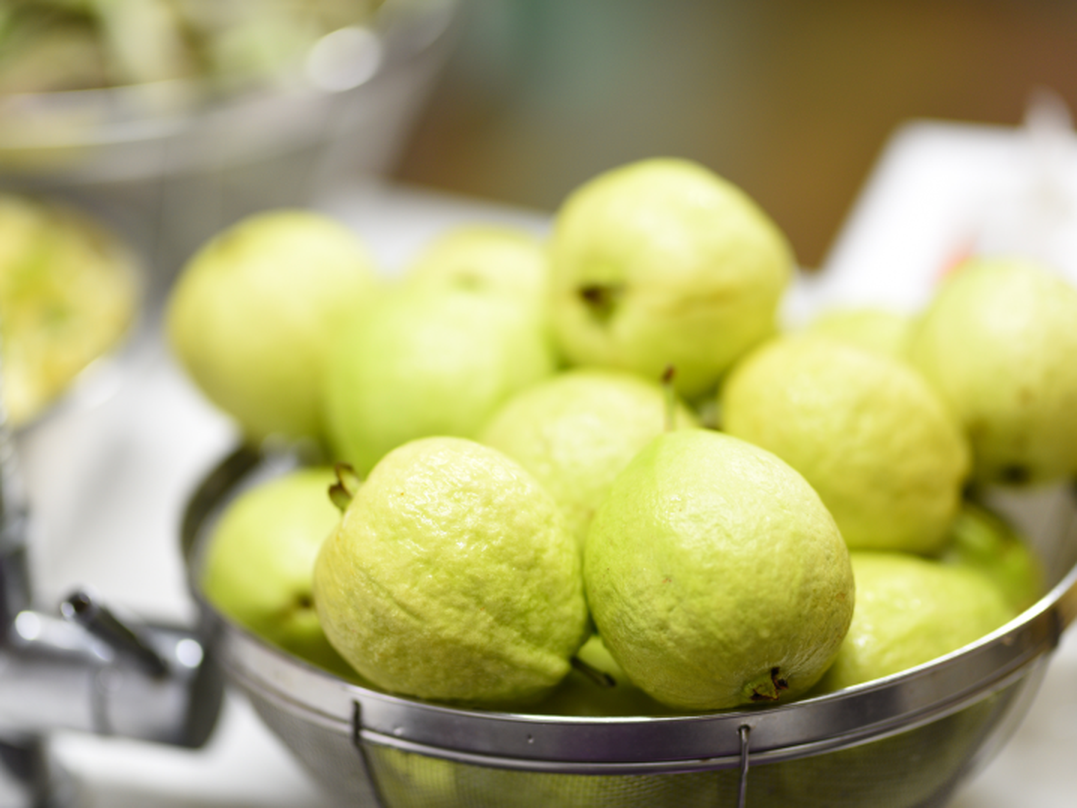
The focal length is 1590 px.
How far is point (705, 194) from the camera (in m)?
0.51
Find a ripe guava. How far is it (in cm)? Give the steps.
Location: (452, 579)
Endpoints: (362, 486), (557, 681)
Apparent size = sqrt((557 - 362)^2 + (681 - 486)^2) = 276 px
Real size: about 7.1 cm
Distance = focal length * real size / apparent size = 1590 * 7.1 / 276 = 40.9 cm
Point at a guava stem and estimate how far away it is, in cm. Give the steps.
Location: (669, 396)
Endpoints: (668, 365), (671, 430)
Apparent size = sqrt((671 - 668)^2 + (430 - 365)^2) = 65 px
Real size: about 1.9 cm
Distance = focal length * real size / apparent size = 1590 * 1.9 / 65 = 46.5 cm
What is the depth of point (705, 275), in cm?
48.9
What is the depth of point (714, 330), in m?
0.49
